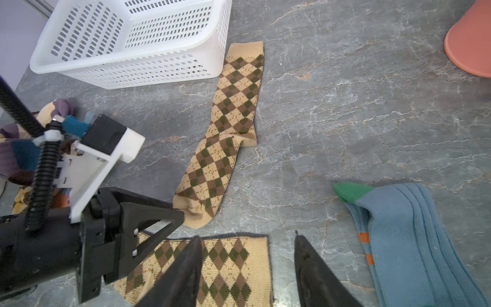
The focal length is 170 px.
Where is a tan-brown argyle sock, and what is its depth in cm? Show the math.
Position in the image: (202, 188)
Edge pixels: (193, 228), (262, 42)
Apparent size = sqrt((262 - 193)^2 + (228 - 42)^2) = 198 px
Real size: about 31.0 cm
Depth = focal length * real size / apparent size = 170 * 31.0 / 198 = 26.6 cm
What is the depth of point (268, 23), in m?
0.327
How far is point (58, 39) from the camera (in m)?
0.317
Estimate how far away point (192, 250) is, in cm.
8.0
